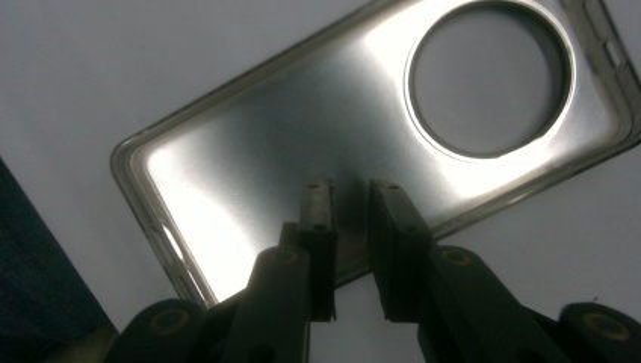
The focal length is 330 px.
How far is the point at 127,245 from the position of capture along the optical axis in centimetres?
12.9

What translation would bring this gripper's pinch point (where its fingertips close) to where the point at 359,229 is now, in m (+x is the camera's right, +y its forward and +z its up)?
(0.005, 0.004, -0.010)

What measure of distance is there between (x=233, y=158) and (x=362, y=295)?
72 mm

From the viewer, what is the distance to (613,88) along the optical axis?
11.5 cm

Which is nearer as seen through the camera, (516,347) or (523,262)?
(516,347)

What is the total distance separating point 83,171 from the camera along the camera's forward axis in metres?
0.127

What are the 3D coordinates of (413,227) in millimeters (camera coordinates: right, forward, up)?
(20, 72, -10)

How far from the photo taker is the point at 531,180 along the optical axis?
118 millimetres

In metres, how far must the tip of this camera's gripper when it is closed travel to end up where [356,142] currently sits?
0.023

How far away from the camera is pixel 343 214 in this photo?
120 mm

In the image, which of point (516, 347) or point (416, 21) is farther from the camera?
point (416, 21)

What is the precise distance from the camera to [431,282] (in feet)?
0.209

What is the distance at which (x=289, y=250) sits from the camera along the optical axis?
0.232 feet

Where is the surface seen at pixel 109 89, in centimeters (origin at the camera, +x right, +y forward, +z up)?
(-8.0, 12.4, 3.5)

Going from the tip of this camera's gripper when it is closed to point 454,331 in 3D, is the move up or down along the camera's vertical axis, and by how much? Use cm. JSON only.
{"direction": "down", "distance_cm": 1.8}

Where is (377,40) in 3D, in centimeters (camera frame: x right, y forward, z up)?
(2.1, 11.8, 5.1)

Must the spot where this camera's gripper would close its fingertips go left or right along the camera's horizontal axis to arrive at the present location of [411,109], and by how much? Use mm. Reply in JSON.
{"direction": "right", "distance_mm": 24}

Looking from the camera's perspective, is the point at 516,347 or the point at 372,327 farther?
the point at 372,327

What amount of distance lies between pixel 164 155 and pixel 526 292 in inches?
5.71

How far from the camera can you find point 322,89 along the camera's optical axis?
0.121 m

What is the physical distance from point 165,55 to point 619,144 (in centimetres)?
16.6

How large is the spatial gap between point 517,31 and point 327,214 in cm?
9.9

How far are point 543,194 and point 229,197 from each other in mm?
116

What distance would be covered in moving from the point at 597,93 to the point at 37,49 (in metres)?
0.207

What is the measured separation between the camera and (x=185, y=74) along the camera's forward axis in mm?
123
